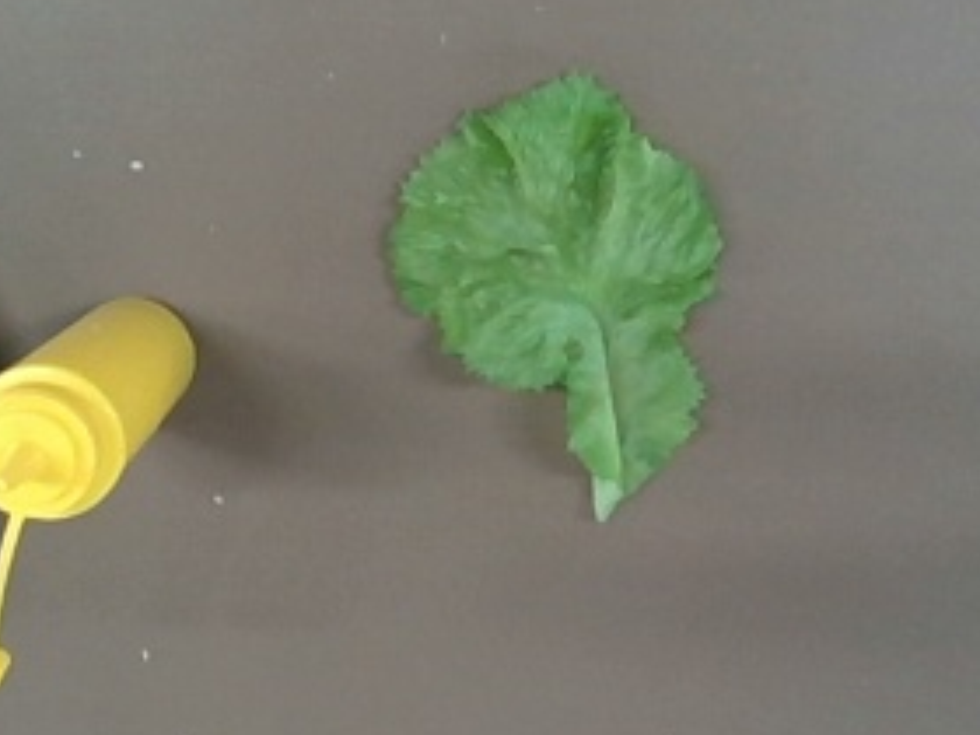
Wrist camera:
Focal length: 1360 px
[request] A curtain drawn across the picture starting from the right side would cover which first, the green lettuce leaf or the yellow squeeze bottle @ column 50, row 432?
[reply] the green lettuce leaf
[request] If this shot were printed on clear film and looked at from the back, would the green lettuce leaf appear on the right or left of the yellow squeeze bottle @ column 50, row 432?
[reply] left
